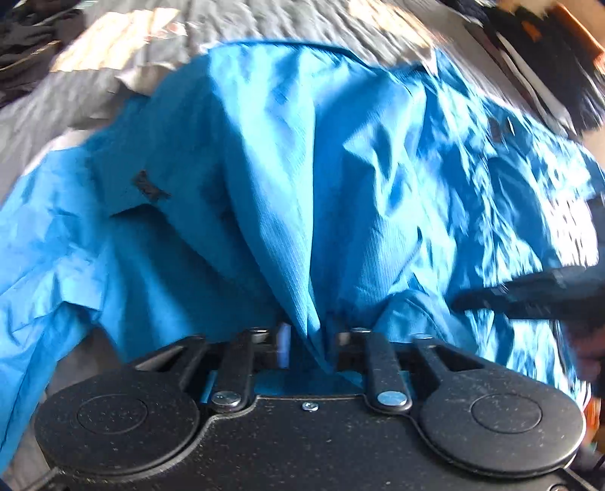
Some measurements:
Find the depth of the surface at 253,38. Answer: 13 in
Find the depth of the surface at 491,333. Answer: 10 in
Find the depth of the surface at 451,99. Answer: 11 in
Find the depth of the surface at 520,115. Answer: 15 in
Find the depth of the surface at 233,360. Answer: 3 in
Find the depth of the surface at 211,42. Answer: 12 in
